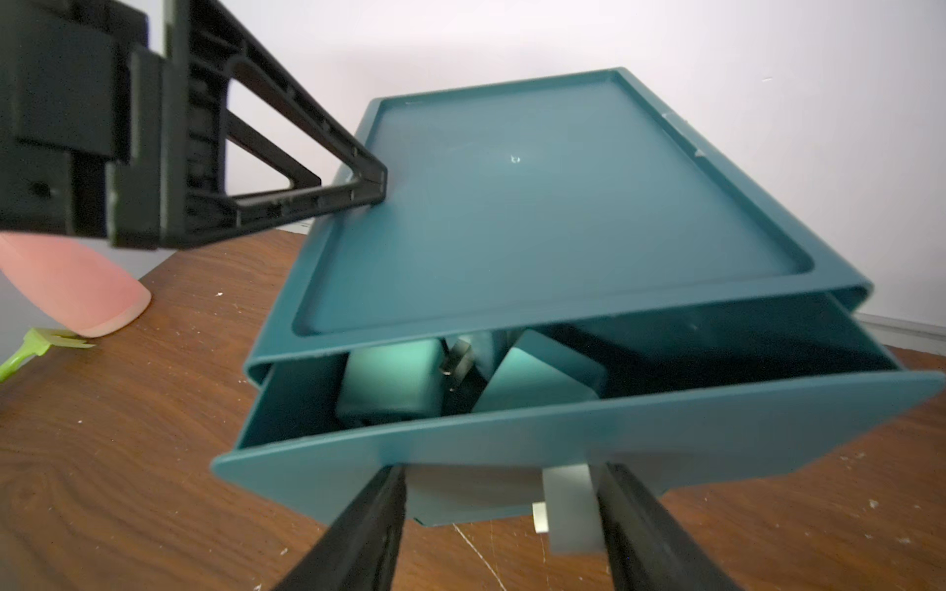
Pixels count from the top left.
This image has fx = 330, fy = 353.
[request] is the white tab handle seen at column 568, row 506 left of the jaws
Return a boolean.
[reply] False
